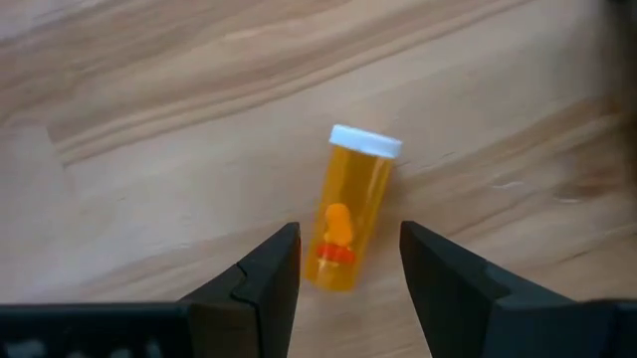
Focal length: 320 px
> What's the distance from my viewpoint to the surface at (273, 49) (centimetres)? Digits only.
13.8
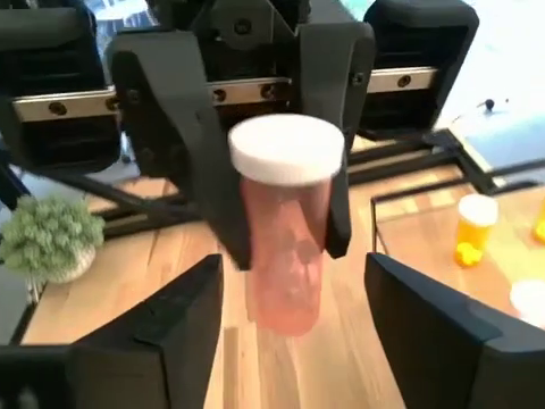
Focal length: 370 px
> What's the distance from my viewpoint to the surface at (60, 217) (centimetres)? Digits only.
53.9
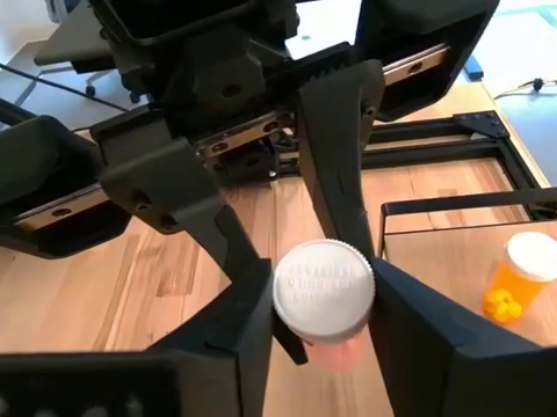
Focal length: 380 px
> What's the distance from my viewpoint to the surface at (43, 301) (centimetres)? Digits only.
46.1
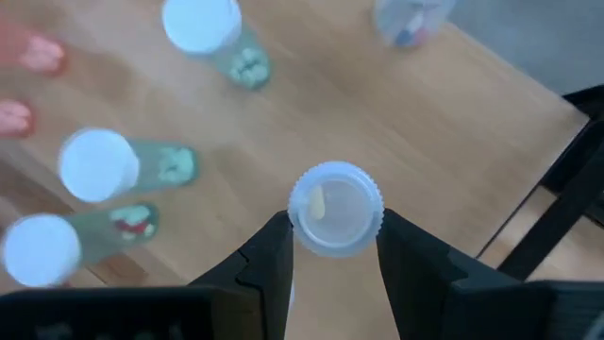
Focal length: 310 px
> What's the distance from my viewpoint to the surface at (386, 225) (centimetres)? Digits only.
9.2
